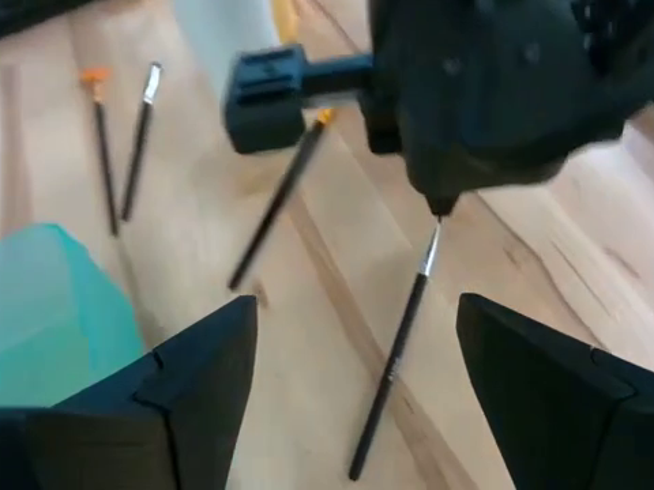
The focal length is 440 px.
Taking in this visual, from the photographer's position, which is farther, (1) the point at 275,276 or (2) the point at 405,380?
(1) the point at 275,276

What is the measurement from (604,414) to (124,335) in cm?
23.4

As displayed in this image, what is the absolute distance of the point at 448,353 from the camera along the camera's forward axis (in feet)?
0.747

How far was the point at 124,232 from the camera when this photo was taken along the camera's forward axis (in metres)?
0.294

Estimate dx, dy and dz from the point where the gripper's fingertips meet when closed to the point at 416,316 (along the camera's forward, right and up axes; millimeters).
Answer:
(130, 38, -21)

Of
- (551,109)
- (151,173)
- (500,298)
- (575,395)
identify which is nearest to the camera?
(575,395)

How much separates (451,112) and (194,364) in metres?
0.091

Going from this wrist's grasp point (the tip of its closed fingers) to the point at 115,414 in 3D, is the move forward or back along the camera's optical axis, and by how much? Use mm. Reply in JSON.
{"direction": "back", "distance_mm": 56}

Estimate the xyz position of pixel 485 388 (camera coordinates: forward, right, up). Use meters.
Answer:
(0.094, 0.034, -0.031)

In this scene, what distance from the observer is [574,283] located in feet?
0.769

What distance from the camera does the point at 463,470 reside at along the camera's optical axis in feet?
0.663

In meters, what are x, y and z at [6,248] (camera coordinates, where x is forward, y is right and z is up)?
(0.214, -0.157, -0.002)

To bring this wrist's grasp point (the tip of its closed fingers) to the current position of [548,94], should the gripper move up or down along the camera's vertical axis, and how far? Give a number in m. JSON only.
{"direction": "up", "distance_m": 0.055}

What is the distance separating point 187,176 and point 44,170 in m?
0.119

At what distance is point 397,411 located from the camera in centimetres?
21.8

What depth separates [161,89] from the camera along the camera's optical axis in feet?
1.168

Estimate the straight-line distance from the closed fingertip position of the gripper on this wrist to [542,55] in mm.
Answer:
80

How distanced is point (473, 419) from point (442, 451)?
21 millimetres

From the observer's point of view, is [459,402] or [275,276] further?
[275,276]

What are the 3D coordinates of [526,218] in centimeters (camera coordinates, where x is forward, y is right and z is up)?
(25.7, 11.6, 1.5)

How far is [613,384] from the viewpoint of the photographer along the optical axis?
0.064 m

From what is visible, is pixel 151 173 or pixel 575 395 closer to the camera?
pixel 575 395

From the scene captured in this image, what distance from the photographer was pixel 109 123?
34.6 centimetres

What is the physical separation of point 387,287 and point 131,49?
0.316 meters

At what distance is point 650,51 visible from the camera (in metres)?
0.104

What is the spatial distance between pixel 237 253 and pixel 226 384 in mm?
198

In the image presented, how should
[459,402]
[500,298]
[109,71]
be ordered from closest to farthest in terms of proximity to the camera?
[459,402] → [500,298] → [109,71]
